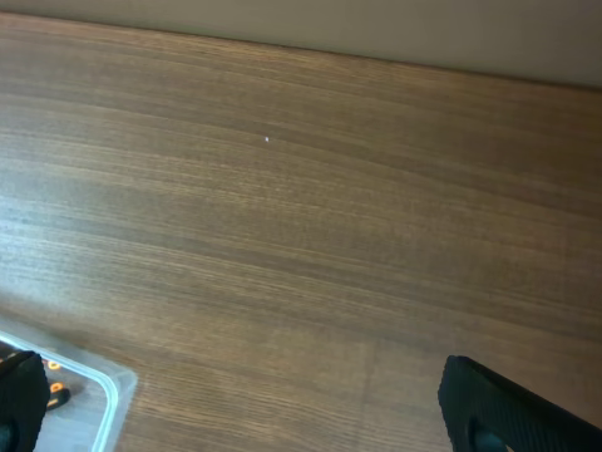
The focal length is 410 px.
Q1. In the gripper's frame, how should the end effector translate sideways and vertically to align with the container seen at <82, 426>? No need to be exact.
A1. left: 146 millimeters; down: 242 millimeters

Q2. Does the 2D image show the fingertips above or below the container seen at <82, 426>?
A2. above

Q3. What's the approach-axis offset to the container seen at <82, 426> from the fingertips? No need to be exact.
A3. around 180 millimeters

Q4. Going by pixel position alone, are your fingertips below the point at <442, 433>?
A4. no

